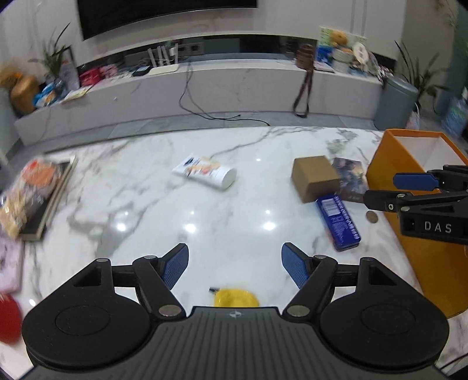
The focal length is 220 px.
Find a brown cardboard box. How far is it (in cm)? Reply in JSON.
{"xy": [314, 178], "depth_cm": 29.9}
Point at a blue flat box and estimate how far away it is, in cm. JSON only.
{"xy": [339, 223], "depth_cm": 28.3}
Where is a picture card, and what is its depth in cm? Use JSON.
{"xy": [349, 178], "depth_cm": 32.8}
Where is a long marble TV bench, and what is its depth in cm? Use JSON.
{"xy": [204, 87], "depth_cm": 120.6}
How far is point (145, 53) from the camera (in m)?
1.182
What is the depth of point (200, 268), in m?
0.262
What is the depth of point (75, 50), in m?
1.060
